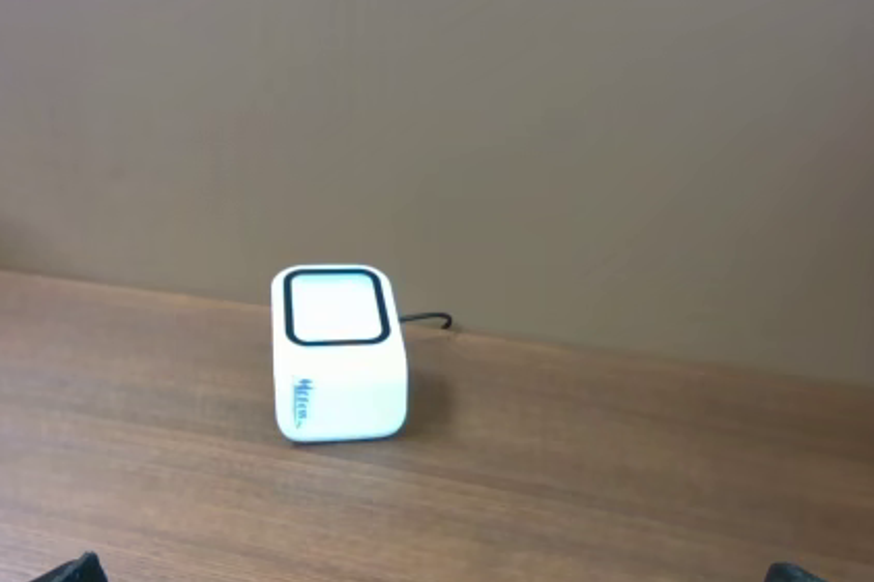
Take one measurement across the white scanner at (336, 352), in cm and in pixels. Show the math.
Real size ~ 8.7 cm
Endpoints: (275, 355), (405, 350)
Size in the image = sqrt((405 - 275)**2 + (355 - 350)**2) = 130 px
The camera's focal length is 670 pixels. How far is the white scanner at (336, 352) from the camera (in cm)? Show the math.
Distance from the camera = focal length * real size / size in the image = 670 * 8.7 / 130 = 44.8 cm
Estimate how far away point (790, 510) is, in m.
0.42
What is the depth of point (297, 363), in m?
0.44
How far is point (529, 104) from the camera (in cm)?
55.0
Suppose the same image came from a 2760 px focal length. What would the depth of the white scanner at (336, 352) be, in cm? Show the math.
Distance from the camera = focal length * real size / size in the image = 2760 * 8.7 / 130 = 184.7 cm
